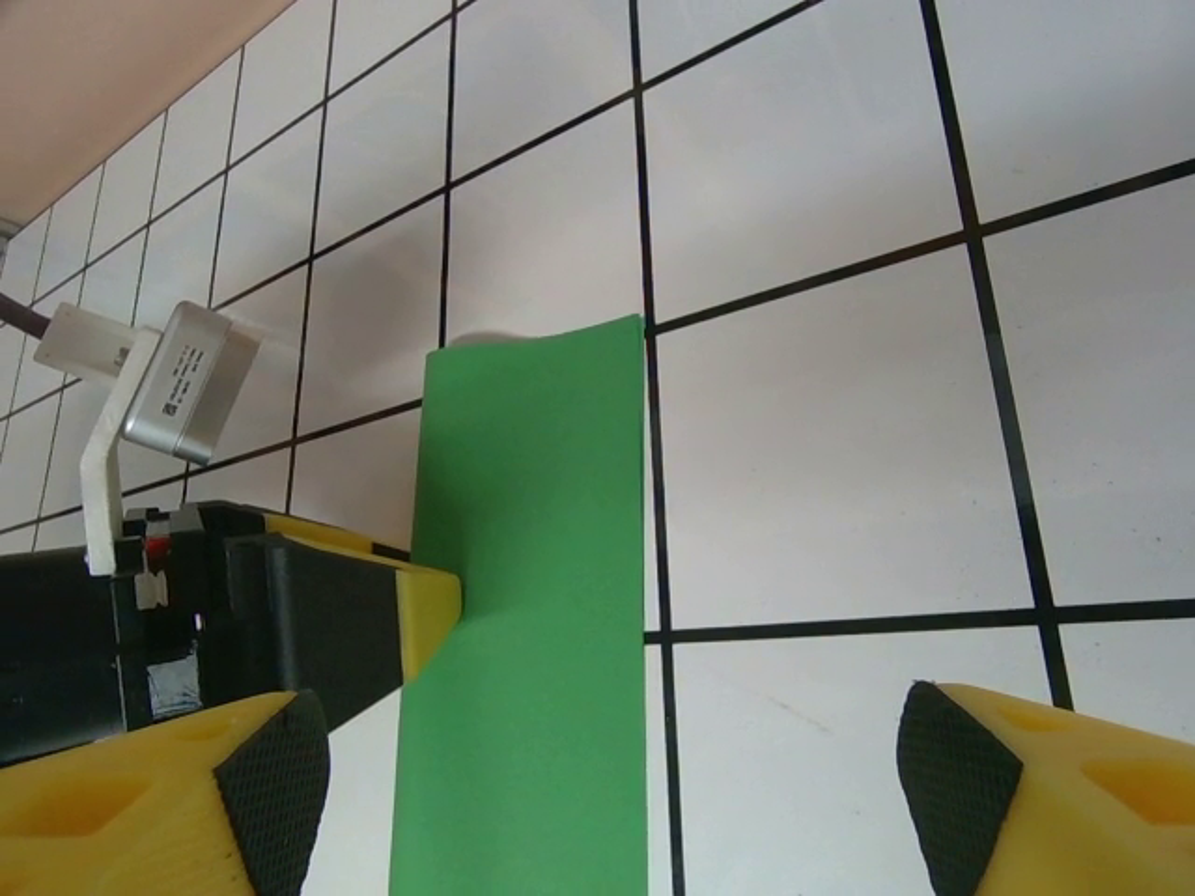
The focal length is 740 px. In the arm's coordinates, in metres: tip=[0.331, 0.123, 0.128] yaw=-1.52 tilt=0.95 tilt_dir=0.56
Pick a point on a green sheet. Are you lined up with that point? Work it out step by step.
Green sheet: pixel (520, 798)
Spot straight below the gripper: (874, 712)
Offset right in the image ≈ -0.115 m
Offset up in the image ≈ -0.025 m
Image right, in the arm's axes = (cos(yaw), sin(yaw)) = (cos(-1.52), sin(-1.52)) = (0.051, -0.999)
Image up, in the arm's axes = (-sin(yaw), cos(yaw)) = (0.999, 0.051)
Move = offset right · image right + offset up · image up = -0.115 · (0.051, -0.999) + (-0.025) · (0.999, 0.051) = (-0.031, 0.114) m
New position = tip + move = (0.331, 0.123) + (-0.031, 0.114) = (0.300, 0.237) m
Length of the move = √((-0.031)² + 0.114²) = 0.118 m
Lined up (within 0.02 m)? 0.118 ≥ 0.02, so no
